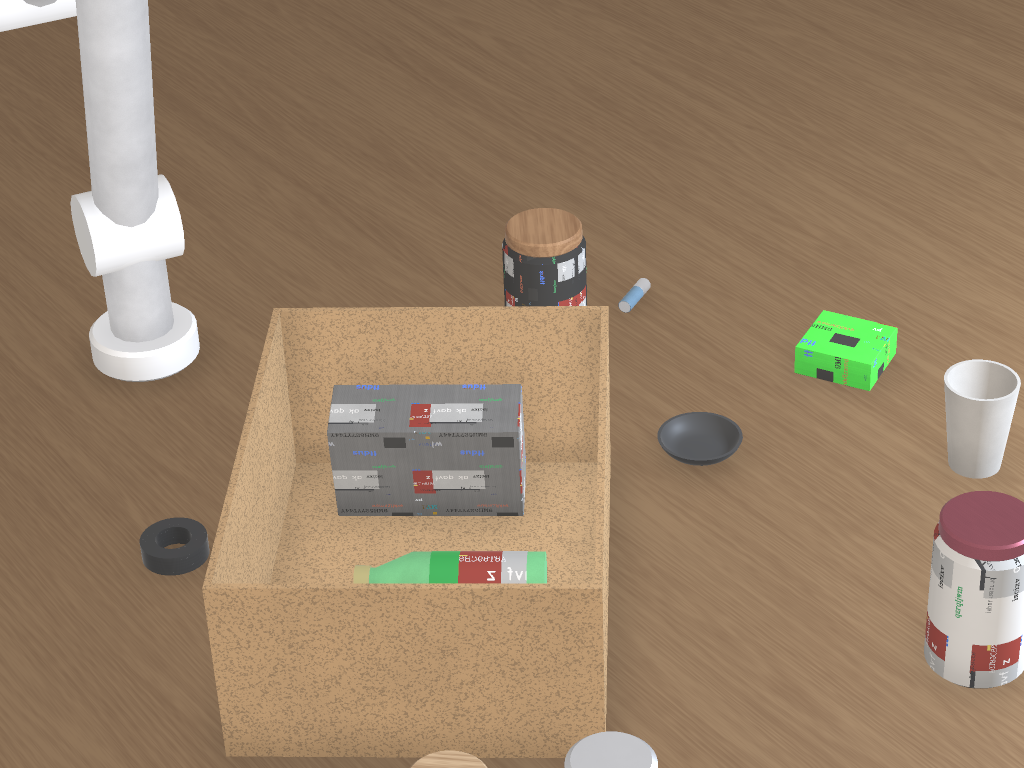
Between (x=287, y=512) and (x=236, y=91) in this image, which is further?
(x=236, y=91)

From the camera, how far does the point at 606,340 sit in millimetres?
1956

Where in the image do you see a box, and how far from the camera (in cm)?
(428, 450), 197.5 cm

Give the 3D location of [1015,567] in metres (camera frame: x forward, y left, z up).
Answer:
(1.744, -0.390, -0.142)

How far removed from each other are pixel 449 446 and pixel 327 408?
15.6 cm

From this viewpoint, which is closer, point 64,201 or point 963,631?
point 963,631

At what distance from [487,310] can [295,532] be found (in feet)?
0.86

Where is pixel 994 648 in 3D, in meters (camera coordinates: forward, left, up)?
(1.786, -0.383, -0.210)

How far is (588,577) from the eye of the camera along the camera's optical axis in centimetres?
195.0

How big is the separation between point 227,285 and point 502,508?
51.8 cm

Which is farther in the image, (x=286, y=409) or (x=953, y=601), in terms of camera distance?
(x=286, y=409)

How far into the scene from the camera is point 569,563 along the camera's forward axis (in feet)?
6.45

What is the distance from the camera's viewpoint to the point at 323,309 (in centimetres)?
201.6

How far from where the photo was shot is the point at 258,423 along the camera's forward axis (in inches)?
74.91

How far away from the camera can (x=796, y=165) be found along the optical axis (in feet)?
8.42

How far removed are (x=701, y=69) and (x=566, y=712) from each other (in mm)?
1239

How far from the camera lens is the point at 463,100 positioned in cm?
273.5

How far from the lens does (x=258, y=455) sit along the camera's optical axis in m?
1.90
